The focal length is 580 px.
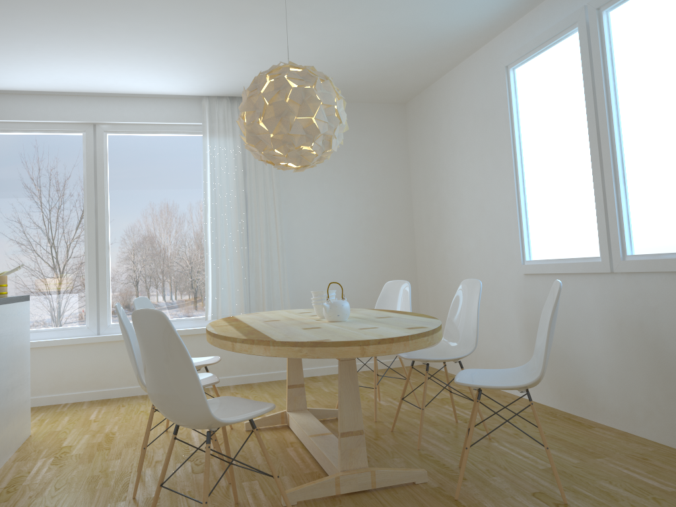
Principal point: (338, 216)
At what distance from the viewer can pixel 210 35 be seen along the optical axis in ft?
13.6

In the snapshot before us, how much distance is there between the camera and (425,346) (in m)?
2.42

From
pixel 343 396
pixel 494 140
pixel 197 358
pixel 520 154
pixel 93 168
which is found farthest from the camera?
pixel 93 168

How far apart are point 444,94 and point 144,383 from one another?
12.1 feet

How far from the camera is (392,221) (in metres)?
5.99

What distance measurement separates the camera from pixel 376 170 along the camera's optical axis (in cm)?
600

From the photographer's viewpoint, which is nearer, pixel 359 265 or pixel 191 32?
pixel 191 32

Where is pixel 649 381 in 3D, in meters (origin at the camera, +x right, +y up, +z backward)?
(1.66, -0.88, -3.12)

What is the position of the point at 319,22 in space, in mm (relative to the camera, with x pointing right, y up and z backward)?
(-130, 1336, -4028)

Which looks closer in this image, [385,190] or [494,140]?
[494,140]

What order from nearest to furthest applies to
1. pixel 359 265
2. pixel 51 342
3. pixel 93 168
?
pixel 51 342, pixel 93 168, pixel 359 265

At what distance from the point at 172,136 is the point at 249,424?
293 centimetres

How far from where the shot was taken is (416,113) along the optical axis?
5.92 metres

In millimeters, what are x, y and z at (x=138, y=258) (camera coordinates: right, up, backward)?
(-1829, -384, -5368)

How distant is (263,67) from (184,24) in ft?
3.29

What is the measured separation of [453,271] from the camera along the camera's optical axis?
17.2 ft

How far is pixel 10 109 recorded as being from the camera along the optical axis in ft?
16.8

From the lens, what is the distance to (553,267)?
150 inches

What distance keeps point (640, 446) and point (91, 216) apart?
455 centimetres

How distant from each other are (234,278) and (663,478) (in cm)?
373

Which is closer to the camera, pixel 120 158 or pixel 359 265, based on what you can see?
pixel 120 158

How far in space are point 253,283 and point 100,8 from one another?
273 cm

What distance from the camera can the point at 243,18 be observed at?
3.89 m
